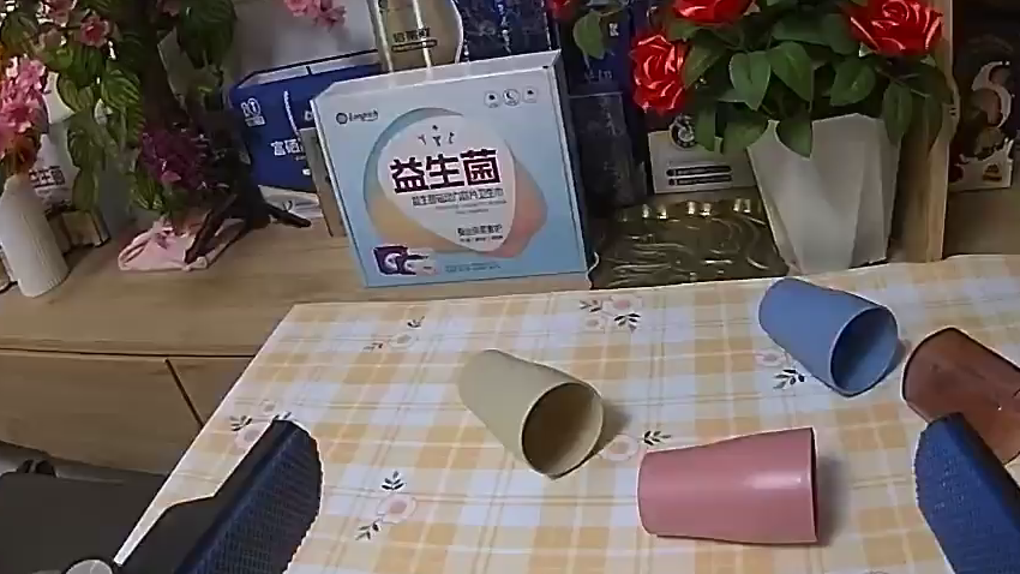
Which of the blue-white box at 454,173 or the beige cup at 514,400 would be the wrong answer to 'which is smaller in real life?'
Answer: the blue-white box
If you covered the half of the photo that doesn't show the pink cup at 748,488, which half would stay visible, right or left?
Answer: right
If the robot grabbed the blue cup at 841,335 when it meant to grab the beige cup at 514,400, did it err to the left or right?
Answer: right
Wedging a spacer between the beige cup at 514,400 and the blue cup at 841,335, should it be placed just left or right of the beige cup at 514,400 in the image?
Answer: right
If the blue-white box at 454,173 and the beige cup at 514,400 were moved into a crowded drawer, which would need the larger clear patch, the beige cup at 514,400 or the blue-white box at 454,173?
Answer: the blue-white box
